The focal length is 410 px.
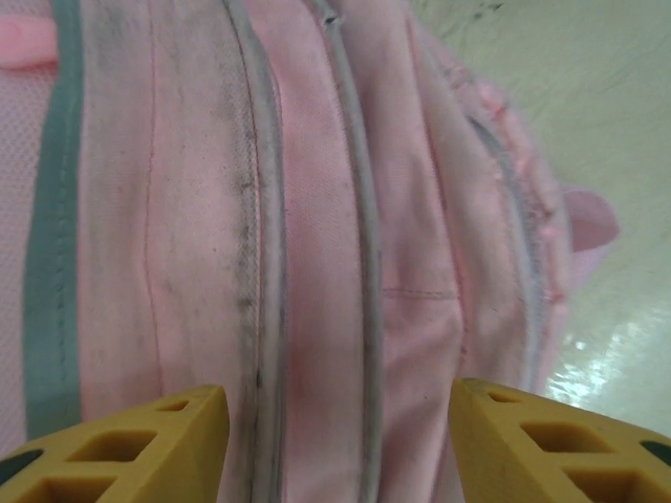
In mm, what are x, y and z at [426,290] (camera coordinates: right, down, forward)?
(29, 13, 126)

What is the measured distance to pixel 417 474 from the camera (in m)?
0.12

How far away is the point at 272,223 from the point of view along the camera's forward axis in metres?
0.10

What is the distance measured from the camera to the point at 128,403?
0.10m

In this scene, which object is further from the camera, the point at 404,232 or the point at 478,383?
the point at 404,232

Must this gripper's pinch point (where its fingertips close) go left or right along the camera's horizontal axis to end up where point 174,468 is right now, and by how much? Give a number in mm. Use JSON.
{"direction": "left", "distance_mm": 26}

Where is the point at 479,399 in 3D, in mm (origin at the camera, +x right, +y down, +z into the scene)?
(28, 29, 78)

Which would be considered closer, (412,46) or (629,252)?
(412,46)

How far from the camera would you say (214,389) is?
87 mm

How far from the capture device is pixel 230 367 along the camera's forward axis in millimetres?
98

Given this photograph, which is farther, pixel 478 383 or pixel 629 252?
pixel 629 252

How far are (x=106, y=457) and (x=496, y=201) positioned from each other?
110 mm

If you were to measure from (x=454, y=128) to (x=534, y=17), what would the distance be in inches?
4.85

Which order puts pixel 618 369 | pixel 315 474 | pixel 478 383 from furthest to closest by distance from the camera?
1. pixel 618 369
2. pixel 315 474
3. pixel 478 383

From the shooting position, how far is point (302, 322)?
0.11 metres

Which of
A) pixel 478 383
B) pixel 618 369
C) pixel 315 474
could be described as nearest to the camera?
pixel 478 383

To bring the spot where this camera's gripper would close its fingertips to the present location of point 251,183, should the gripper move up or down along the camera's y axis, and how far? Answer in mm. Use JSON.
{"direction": "up", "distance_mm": 50}

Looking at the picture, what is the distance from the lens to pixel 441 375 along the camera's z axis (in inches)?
4.94

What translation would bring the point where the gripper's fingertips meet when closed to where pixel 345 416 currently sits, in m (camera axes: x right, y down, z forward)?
(0.003, 0.012, 0.018)

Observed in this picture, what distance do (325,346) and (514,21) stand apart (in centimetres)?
18.4

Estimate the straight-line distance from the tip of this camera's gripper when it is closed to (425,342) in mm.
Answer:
43

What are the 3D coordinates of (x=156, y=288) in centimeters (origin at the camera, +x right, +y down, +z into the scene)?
(-4.3, 1.0, 10.1)

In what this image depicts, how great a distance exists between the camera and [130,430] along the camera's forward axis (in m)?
0.07

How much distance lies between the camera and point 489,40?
0.641 ft
